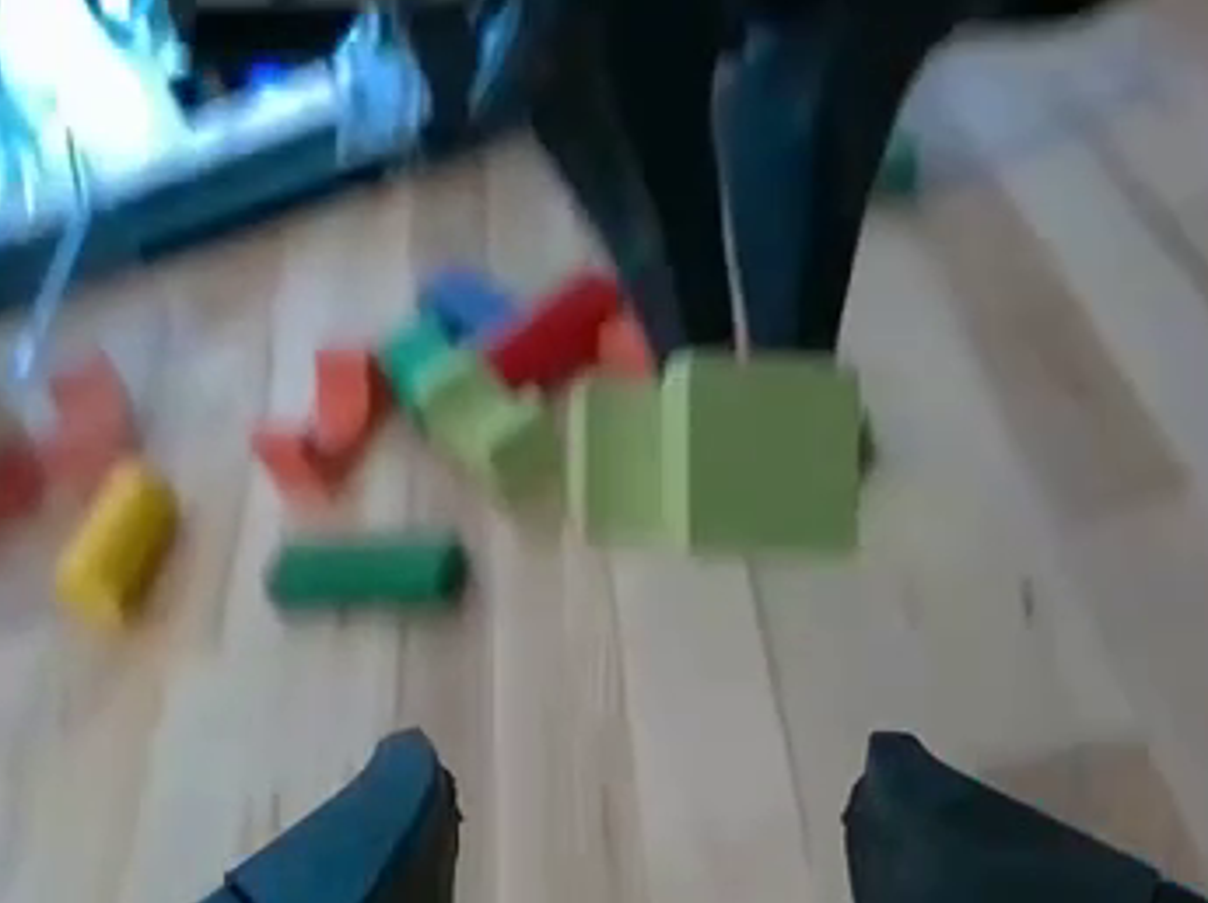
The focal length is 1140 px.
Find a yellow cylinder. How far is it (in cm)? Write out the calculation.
Pixel: (117, 551)
Edge pixels: (82, 617), (154, 473)
Apparent span = sqrt((154 - 82)^2 + (617 - 473)^2) = 161 px
Physical span: about 6.7 cm
Depth = focal length * physical span / apparent span = 1140 * 6.7 / 161 = 47.4 cm
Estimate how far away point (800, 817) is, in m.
0.307
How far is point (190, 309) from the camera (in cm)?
61.6
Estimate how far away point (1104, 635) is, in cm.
31.2
